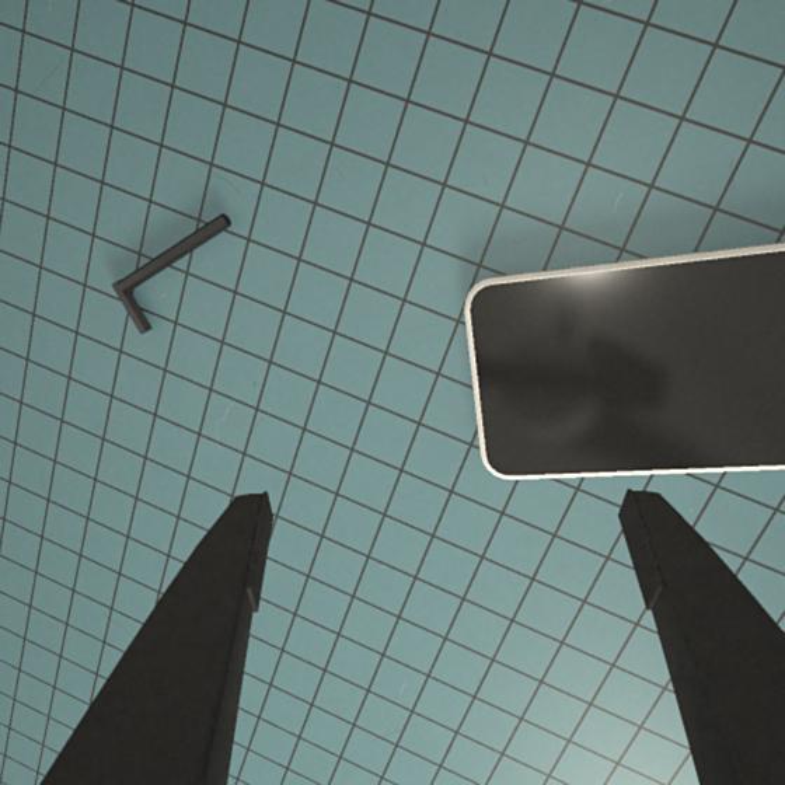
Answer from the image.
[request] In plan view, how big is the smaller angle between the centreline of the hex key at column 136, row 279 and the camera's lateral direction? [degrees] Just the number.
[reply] 29
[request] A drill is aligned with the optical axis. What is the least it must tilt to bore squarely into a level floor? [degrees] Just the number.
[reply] 21
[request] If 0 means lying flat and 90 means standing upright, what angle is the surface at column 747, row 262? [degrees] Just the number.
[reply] 1
